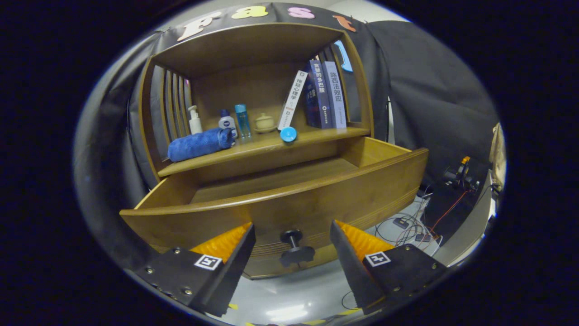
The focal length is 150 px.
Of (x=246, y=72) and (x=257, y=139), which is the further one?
(x=246, y=72)

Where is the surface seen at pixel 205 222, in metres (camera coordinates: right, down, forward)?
(-0.092, 0.064, 0.128)

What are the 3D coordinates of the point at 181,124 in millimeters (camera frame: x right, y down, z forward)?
(-366, -170, 363)

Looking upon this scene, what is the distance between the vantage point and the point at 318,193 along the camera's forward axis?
0.470 ft

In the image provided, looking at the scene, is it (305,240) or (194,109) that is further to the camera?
(194,109)

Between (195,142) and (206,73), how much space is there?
430 mm

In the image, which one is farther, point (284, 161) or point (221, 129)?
point (284, 161)

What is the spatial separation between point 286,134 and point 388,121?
1.095 metres

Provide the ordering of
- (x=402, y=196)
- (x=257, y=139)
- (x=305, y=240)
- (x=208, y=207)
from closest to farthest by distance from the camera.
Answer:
(x=208, y=207) → (x=305, y=240) → (x=402, y=196) → (x=257, y=139)

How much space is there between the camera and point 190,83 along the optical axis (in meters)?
0.402

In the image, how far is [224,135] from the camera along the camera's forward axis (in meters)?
0.320

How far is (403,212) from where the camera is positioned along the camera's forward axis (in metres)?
0.856

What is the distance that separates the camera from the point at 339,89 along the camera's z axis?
353 millimetres

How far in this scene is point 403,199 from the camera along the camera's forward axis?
208 mm

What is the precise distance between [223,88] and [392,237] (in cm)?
130.3

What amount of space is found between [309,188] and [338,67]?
0.448 m

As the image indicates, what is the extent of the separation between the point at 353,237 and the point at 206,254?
116mm

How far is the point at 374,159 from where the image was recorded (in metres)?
0.312

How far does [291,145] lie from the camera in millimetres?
288

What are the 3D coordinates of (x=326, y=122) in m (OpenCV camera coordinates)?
(0.102, -0.160, 0.417)

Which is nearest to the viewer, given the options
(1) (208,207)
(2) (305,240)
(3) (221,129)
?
(1) (208,207)

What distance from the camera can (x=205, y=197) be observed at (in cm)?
35.8

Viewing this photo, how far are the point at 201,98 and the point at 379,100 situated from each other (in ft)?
3.470
